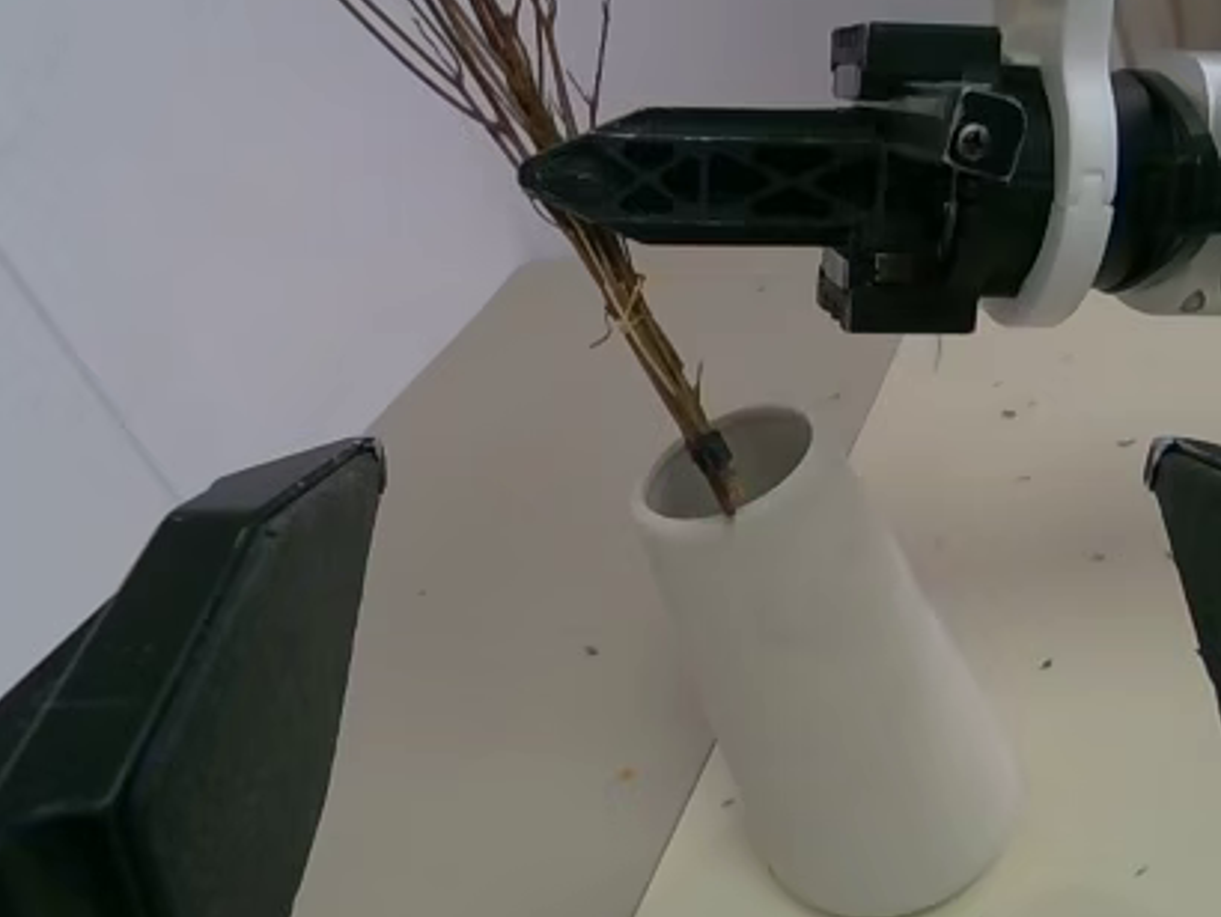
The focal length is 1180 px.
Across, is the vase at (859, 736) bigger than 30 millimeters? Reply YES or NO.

YES.

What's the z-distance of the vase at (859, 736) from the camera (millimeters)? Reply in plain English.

The z-distance from the camera to the vase at (859, 736) is 312 millimeters.

